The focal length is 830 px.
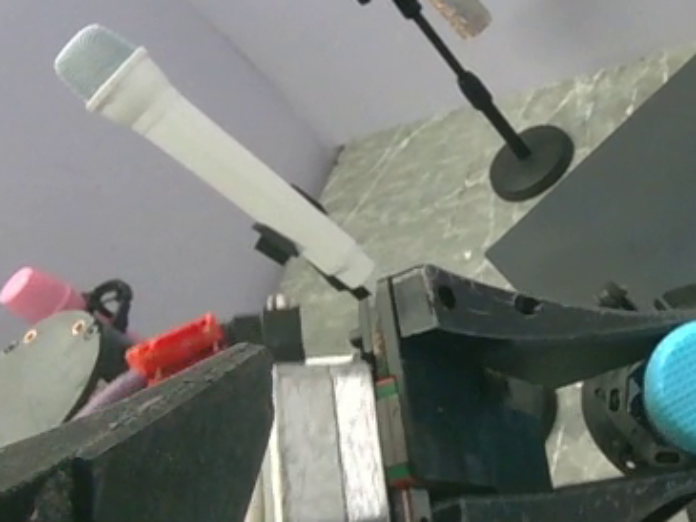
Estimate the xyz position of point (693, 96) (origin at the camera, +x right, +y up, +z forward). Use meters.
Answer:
(0.343, 0.167, 0.778)

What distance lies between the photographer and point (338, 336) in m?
1.032

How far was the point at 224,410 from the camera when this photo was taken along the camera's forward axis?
13.4cm

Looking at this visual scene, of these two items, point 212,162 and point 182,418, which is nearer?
point 182,418

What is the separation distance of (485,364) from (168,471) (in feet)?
0.552

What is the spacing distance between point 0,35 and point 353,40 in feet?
1.337

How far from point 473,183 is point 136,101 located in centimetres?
56.9

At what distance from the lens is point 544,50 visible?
1.021 metres

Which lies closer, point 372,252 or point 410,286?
point 410,286

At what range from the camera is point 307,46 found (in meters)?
1.196

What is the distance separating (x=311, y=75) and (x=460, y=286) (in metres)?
1.029

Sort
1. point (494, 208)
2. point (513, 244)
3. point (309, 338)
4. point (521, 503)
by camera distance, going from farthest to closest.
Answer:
point (309, 338) > point (494, 208) > point (513, 244) > point (521, 503)

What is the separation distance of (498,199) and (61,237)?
1.642 feet

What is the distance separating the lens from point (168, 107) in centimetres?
55.0

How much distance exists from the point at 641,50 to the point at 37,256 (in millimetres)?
735

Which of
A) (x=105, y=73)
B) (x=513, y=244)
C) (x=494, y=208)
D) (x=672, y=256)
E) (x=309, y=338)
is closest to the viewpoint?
(x=105, y=73)

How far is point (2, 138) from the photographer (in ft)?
3.312

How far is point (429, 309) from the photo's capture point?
0.788ft

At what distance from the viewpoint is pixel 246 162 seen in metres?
0.572

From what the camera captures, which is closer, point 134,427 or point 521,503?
point 134,427

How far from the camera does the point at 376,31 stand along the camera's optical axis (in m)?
1.119

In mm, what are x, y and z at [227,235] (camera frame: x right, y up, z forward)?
(-155, 36, 1197)

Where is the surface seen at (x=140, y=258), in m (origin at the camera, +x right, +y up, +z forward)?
(-0.245, 0.004, 1.102)
